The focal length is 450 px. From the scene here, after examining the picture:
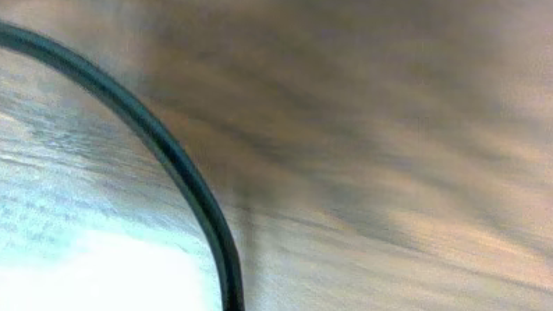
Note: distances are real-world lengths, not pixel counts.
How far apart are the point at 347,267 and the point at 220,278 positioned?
0.124 feet

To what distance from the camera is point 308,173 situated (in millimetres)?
126

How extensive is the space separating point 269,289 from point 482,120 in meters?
0.08

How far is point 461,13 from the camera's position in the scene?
4.98 inches

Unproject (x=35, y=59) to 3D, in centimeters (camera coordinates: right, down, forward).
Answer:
(-5.9, -2.3, 10.7)

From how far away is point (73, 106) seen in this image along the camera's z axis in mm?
111

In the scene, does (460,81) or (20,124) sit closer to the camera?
(20,124)

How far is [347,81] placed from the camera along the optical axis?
0.12 metres

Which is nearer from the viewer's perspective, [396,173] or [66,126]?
[66,126]

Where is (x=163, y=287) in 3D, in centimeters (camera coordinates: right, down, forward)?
(-3.2, 3.7, 12.3)

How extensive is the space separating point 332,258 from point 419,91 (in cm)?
5.3

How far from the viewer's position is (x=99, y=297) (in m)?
0.12

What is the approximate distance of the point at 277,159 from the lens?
0.12m

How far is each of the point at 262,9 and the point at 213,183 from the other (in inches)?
1.82

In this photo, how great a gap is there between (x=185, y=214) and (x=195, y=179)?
0.01 meters

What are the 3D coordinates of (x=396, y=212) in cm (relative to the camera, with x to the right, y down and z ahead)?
(3.4, 1.7, 13.3)

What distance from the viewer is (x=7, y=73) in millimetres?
106

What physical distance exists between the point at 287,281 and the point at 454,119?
0.215 ft

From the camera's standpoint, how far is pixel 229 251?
0.402 ft

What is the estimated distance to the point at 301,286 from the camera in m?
0.13
